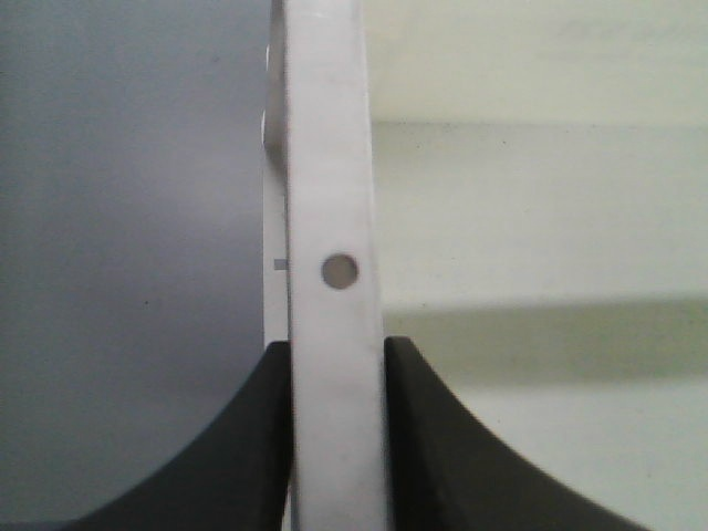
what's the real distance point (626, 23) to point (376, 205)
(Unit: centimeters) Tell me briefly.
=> Point (626, 23) and point (376, 205) are 23.3 cm apart.
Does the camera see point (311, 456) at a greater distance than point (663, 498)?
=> no
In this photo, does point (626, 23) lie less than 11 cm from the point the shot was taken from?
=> no
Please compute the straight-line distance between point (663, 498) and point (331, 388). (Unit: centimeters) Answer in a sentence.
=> The real-world distance between point (663, 498) and point (331, 388) is approximately 38.5 cm.
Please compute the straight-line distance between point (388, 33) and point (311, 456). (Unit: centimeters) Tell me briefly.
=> The distance of point (388, 33) from point (311, 456) is about 19.0 cm.
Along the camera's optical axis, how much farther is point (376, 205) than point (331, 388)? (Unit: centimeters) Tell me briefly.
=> The range offset of point (376, 205) beyond point (331, 388) is 34.6 cm.
